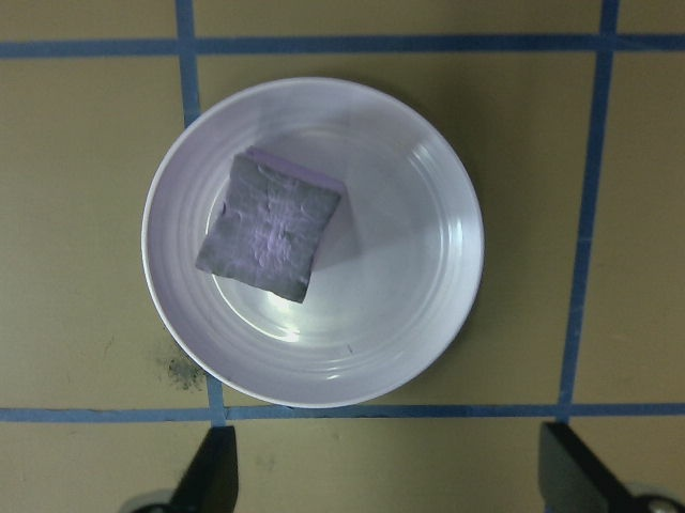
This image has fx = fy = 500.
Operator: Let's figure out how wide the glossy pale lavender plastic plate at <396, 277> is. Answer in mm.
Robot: about 205 mm
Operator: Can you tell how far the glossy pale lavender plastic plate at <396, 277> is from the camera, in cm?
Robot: about 33.2 cm
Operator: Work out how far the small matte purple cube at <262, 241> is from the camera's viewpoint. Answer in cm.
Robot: about 28.9 cm
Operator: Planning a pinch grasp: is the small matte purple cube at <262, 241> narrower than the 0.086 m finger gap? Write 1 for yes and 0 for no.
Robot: 1
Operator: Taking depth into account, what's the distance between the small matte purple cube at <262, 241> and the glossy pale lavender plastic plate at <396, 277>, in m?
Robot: about 0.096 m
